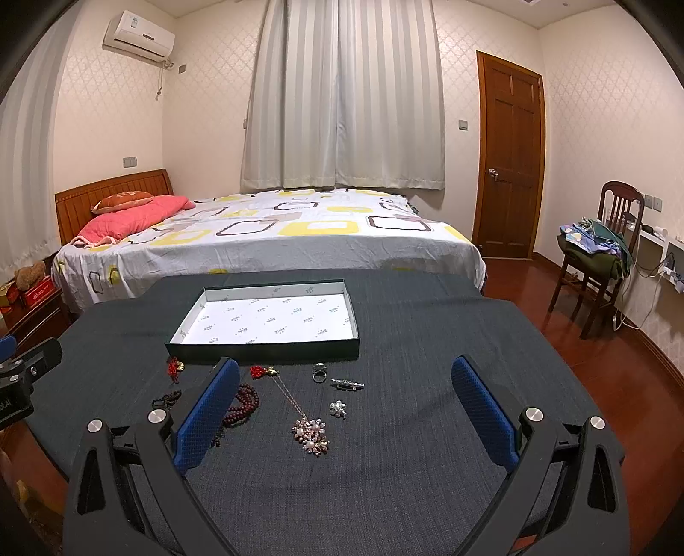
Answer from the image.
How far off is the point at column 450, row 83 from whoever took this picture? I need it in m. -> 1.59 metres
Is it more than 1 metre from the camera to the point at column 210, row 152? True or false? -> true
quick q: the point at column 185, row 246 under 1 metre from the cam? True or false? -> true
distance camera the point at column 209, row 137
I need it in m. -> 1.80 metres
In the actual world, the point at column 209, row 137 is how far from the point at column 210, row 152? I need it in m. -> 0.14 metres
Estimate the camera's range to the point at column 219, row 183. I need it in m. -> 2.00 metres
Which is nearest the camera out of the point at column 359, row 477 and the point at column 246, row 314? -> the point at column 359, row 477
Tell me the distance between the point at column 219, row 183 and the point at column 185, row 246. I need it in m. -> 1.57 metres
